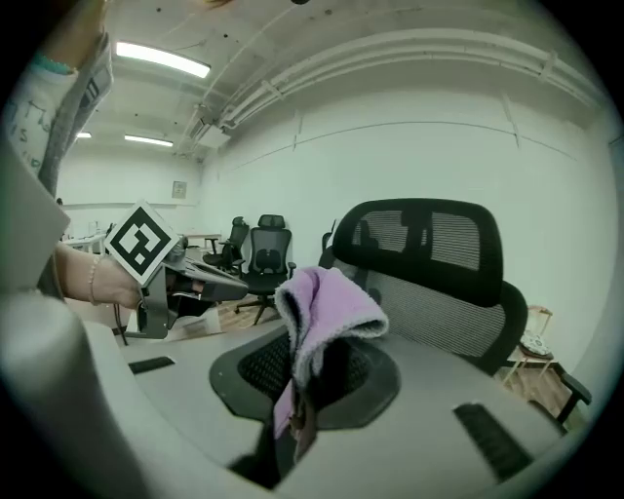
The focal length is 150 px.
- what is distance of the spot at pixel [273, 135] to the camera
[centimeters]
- 198.0 centimeters.
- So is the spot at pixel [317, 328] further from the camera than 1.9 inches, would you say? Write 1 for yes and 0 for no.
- 1
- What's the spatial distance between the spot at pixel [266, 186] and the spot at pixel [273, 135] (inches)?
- 34.3 inches.
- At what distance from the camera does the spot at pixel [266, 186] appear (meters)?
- 2.063 meters.
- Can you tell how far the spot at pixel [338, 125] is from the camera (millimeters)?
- 1396 millimeters.
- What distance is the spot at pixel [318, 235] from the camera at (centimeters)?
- 160.8 centimeters.
